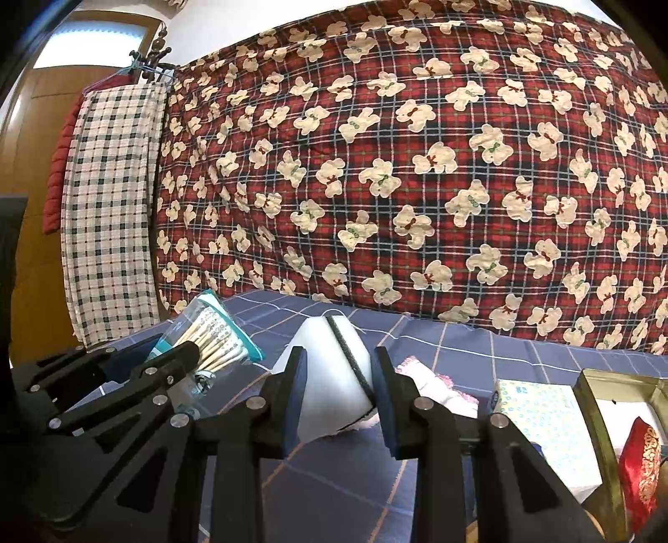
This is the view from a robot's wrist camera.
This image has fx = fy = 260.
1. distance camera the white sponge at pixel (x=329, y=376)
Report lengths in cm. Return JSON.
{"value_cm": 10.8}
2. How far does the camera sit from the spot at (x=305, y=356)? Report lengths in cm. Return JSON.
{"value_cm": 11.4}
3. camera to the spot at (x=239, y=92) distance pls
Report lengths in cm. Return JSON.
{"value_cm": 51.0}
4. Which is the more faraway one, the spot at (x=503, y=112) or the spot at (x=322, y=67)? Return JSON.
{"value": "spot at (x=322, y=67)"}
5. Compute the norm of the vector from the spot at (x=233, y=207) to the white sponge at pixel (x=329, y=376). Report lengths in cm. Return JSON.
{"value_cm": 60.5}
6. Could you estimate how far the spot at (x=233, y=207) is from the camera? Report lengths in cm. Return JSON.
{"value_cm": 59.7}
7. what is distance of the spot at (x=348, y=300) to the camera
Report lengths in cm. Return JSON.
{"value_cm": 52.7}
